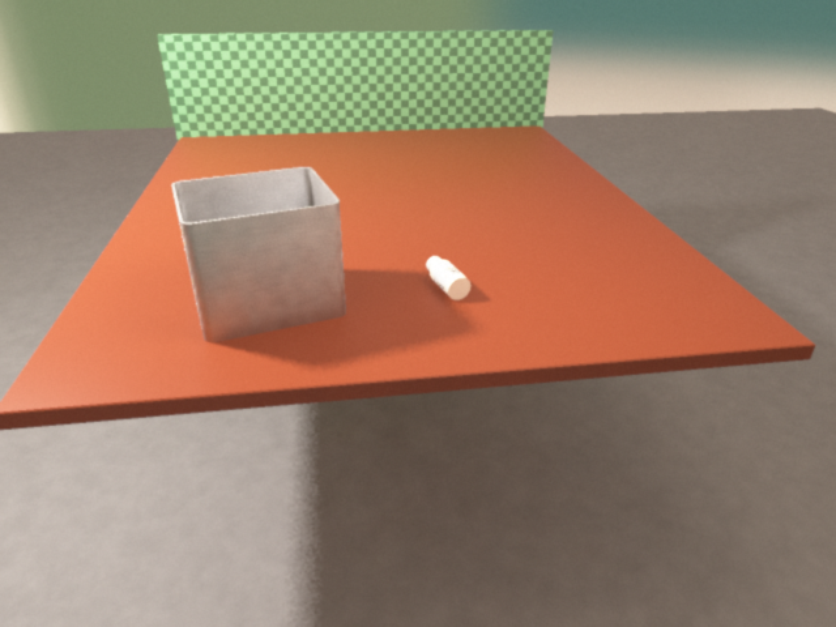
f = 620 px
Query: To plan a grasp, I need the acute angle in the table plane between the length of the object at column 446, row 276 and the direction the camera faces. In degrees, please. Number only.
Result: 24
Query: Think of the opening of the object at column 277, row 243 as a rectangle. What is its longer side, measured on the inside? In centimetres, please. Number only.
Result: 21.9
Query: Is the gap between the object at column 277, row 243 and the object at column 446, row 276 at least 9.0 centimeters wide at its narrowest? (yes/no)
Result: yes
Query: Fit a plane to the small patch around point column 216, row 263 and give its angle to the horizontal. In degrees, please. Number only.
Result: 90
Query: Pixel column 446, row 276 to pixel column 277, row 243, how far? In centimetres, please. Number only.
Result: 29.6
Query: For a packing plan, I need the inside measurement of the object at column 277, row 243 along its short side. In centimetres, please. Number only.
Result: 18.4
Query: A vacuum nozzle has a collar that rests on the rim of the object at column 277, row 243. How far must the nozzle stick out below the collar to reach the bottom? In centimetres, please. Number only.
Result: 19.0
